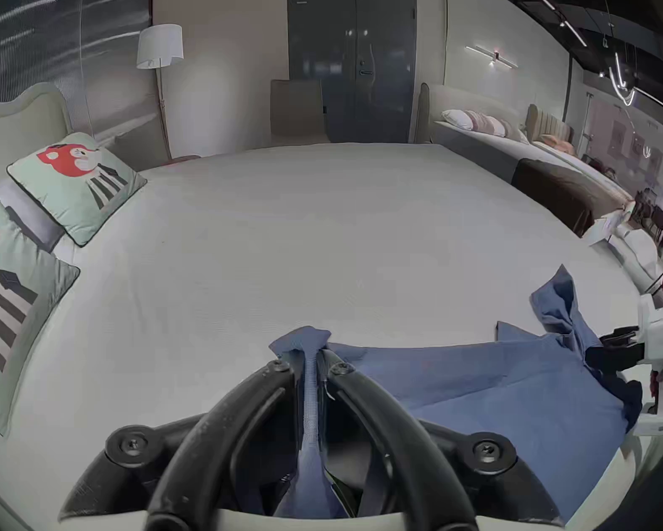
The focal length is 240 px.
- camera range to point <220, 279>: 35.3 cm.
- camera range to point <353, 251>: 41.5 cm.
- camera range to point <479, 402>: 20.0 cm.
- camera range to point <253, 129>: 206.6 cm.
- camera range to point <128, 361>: 22.7 cm.
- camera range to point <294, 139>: 144.4 cm.
